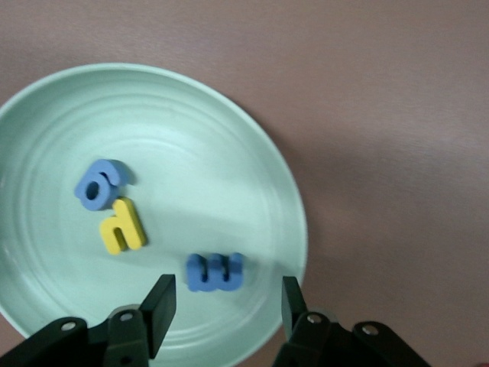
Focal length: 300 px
Q: What is the two-direction offset between the gripper axis and the green plate at <251, 145>?
A: Right 1.3 cm, up 8.5 cm.
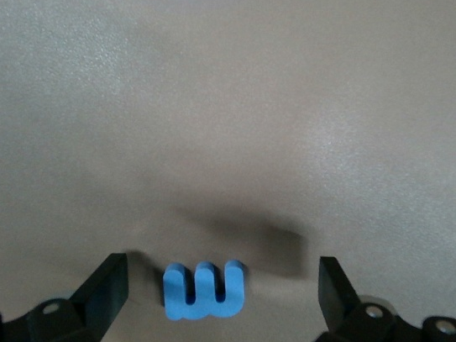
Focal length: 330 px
Q: What is the two-direction offset between the gripper axis and the blue m-shaped letter at <205, 289>?
A: Left 0.8 cm, down 0.0 cm.
